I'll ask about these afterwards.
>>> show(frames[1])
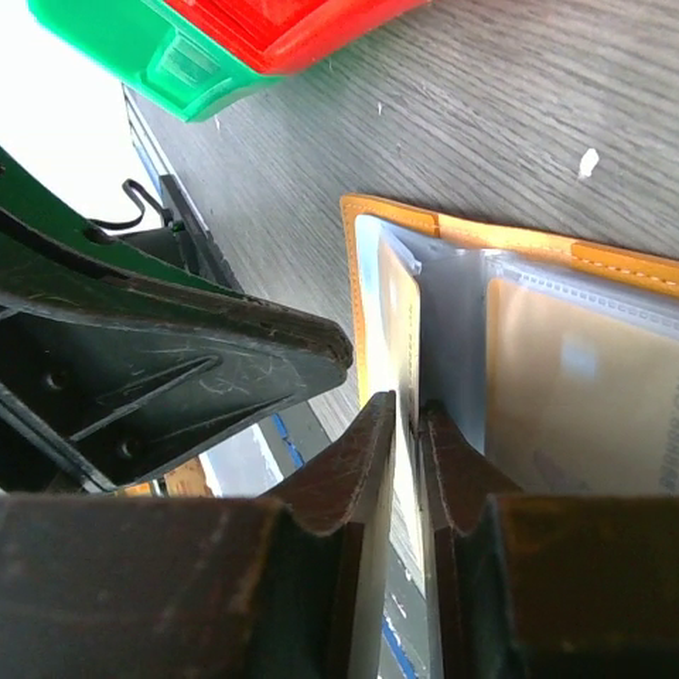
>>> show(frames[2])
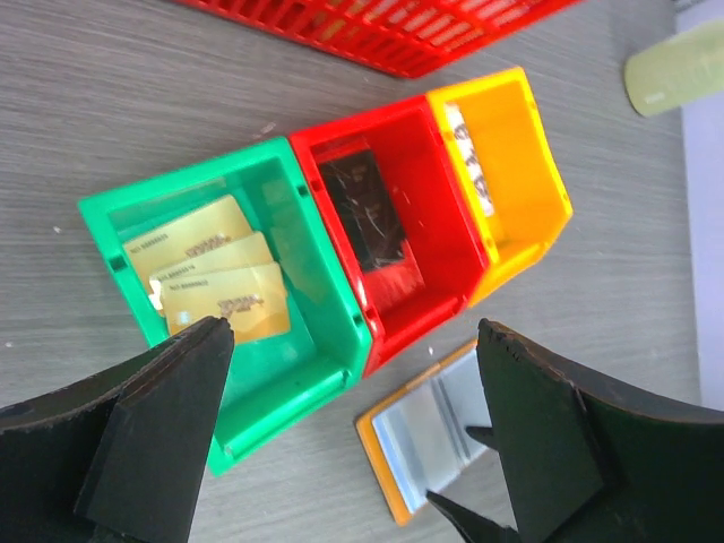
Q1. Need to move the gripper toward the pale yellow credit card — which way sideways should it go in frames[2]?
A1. Left.

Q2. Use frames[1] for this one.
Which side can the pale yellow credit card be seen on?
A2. Right.

